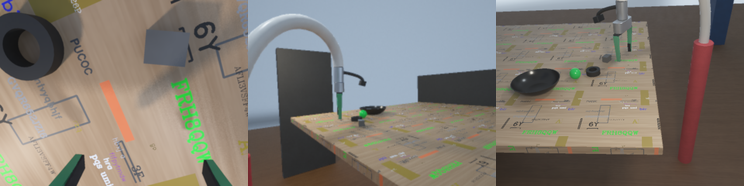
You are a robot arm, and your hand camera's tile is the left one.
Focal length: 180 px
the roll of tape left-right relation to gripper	Left.
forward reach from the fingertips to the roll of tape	1.3 inches.
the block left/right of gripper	Right.
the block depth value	5.6 inches.
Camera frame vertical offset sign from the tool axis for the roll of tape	Up.
